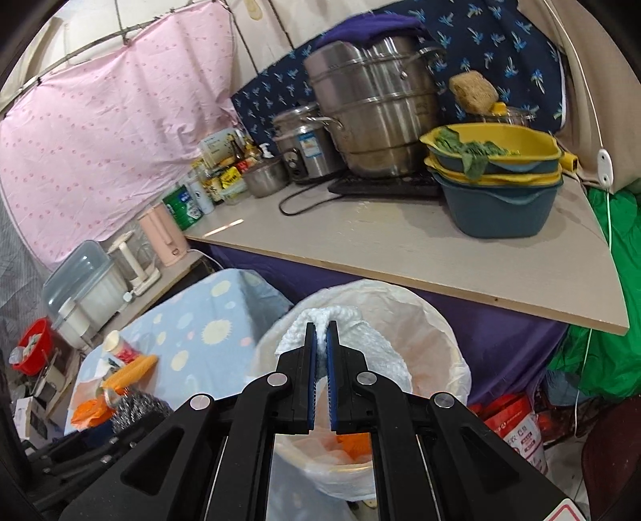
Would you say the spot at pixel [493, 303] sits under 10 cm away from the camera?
No
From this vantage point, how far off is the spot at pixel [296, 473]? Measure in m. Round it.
Depth: 0.20 m.
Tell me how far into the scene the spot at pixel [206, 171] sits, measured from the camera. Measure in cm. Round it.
Around 103 cm.
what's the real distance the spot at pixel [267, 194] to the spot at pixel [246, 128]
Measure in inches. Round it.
Close to 25 in.
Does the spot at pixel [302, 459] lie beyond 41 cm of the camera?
No
